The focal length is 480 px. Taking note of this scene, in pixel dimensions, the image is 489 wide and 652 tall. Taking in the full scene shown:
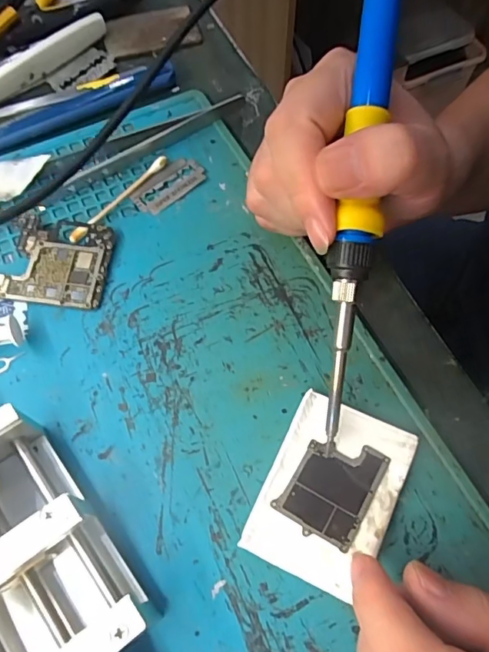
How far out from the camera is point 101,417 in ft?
0.699

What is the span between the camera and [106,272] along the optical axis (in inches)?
9.68

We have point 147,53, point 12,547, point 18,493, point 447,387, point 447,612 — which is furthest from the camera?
point 147,53

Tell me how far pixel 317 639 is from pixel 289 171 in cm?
17.7

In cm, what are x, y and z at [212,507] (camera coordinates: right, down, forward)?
(-1.3, 7.7, 19.4)

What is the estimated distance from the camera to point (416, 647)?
0.407ft

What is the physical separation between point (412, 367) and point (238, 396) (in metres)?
0.084

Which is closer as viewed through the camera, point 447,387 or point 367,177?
point 367,177

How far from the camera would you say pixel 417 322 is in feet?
0.777

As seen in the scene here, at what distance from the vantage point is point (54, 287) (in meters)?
0.239

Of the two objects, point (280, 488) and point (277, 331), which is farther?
point (277, 331)

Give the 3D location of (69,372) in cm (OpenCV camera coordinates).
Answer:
(-8.0, 2.3, 22.4)

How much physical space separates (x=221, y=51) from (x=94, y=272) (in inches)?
7.02

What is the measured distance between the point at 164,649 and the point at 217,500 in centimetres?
5.7

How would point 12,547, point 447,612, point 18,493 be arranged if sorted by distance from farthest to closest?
point 18,493 > point 12,547 > point 447,612

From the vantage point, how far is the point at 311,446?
0.201m

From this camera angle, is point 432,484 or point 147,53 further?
point 147,53

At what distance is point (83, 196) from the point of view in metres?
0.268

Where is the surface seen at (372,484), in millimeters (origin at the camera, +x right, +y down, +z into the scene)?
(54, 67, 192)

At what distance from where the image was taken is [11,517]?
0.186 m

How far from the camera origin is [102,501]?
19.5 cm

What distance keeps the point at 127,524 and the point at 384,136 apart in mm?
177

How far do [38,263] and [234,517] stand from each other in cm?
15.5
